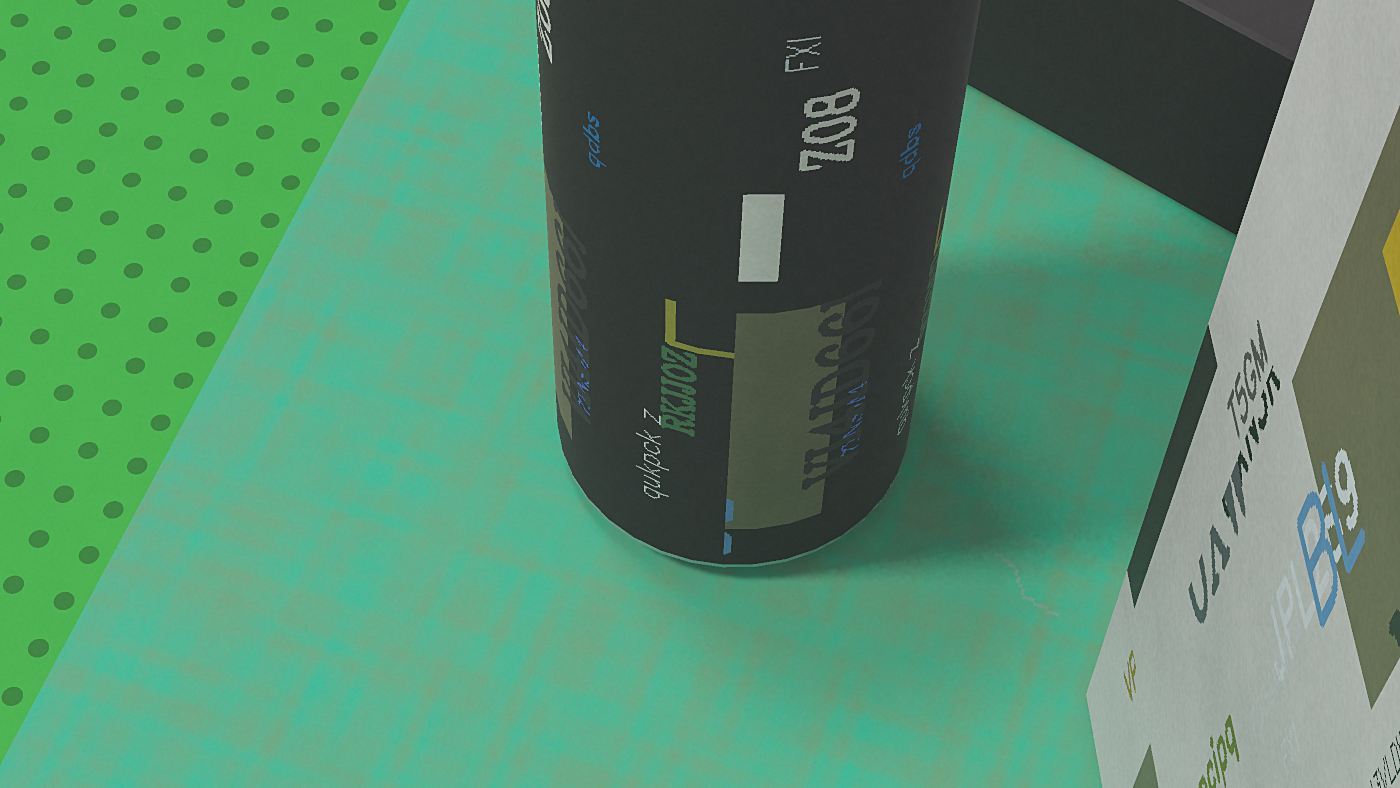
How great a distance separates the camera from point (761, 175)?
0.961 ft

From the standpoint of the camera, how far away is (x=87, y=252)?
1.21 m

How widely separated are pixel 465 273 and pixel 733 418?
82 millimetres

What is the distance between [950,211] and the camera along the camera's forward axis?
41.2cm

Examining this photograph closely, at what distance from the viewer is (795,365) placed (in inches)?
12.89

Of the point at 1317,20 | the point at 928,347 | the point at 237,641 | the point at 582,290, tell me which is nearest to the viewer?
the point at 1317,20

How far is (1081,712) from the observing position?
0.36 metres

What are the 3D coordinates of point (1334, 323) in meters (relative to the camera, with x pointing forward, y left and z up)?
(0.240, -0.060, 0.007)

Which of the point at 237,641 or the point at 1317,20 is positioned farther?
the point at 237,641

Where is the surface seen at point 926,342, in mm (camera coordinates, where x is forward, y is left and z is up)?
(398, -35, 8)

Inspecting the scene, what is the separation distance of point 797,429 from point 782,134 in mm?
64

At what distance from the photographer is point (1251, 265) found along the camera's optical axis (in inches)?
10.52

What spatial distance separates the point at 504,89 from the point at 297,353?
61mm

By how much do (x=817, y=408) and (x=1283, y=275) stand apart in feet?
0.31

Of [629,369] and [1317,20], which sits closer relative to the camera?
[1317,20]

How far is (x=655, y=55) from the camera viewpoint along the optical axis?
11.01 inches

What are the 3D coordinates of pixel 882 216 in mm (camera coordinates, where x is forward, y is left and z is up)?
(308, -22, 21)

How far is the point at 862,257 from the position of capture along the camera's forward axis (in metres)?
0.31

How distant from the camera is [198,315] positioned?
1.19 metres

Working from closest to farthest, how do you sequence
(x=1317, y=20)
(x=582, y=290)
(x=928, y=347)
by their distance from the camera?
(x=1317, y=20) < (x=582, y=290) < (x=928, y=347)

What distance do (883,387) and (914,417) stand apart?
1.81 inches

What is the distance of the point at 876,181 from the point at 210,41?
102.4 cm
